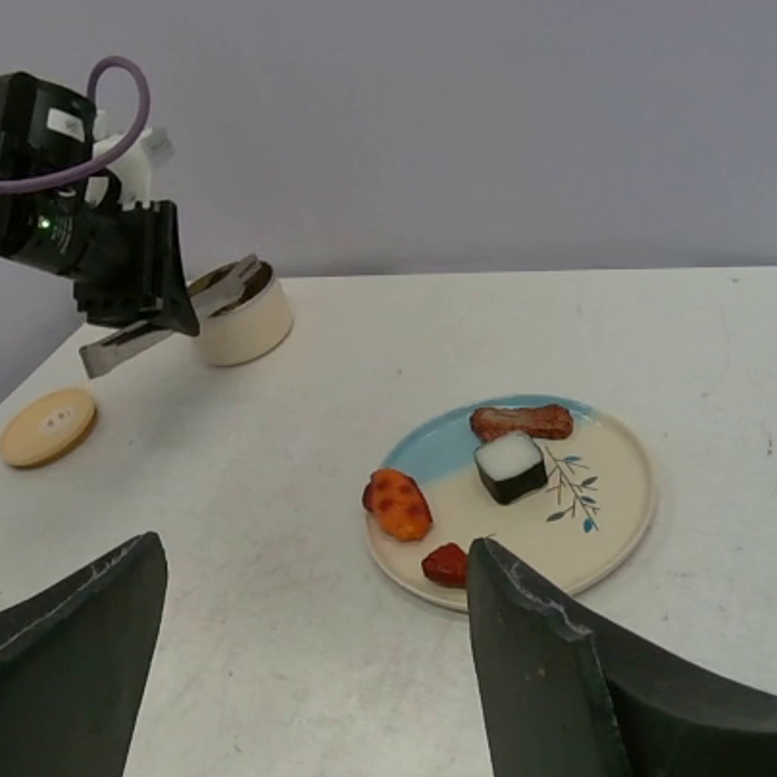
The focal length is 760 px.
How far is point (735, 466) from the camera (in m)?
0.514
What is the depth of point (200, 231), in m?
0.944
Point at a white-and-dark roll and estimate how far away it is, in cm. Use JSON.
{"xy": [514, 466], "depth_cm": 52.7}
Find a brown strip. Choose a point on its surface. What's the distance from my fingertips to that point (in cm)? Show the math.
Where the fingertips would meet: pixel (312, 557), depth ~ 14.9 cm
Brown strip: pixel (520, 422), depth ~ 58.3 cm
Forward = object depth - fingertip depth = 58.3 - 14.9 = 43.4 cm
Right of the fingertips ~ 14.2 cm
Down from the fingertips ~ -5.6 cm
Total distance = sqrt(forward**2 + right**2 + down**2) = sqrt(43.4**2 + 14.2**2 + (-5.6)**2) = 46.0 cm
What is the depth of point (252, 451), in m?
0.690
